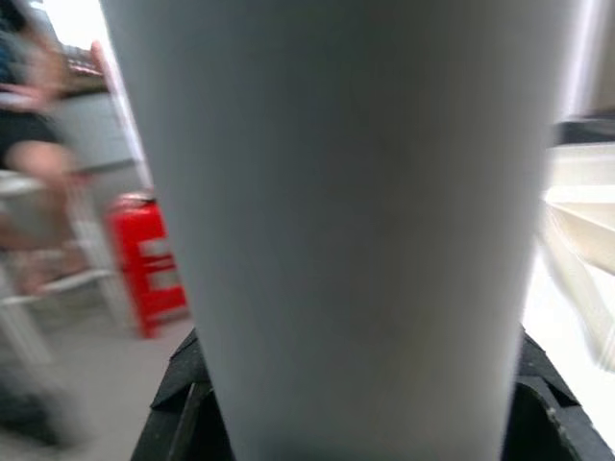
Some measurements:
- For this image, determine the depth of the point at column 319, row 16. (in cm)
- Looks like 3.8 centimeters.
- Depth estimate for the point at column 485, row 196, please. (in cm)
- The point at column 485, row 196 sits about 4.6 centimeters away.
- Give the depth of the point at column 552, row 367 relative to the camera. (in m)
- Roughly 0.067 meters.
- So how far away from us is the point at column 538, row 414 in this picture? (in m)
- 0.062 meters or so.
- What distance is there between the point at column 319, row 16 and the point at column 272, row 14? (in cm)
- Roughly 0.5 centimeters.
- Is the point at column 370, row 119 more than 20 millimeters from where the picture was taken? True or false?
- true
